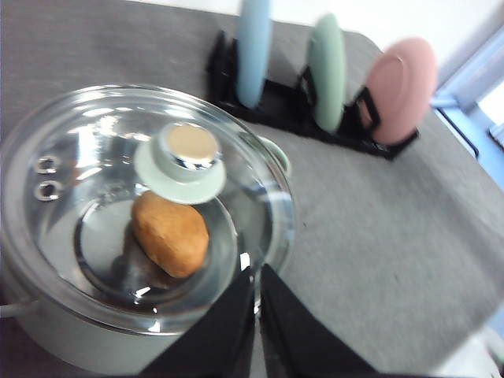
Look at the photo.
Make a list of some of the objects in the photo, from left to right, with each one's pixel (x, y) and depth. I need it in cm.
1. metal pot: [75, 278]; 33.4 cm
2. blue plate: [254, 22]; 46.4 cm
3. green plate: [326, 53]; 54.6 cm
4. pink plate: [401, 83]; 62.9 cm

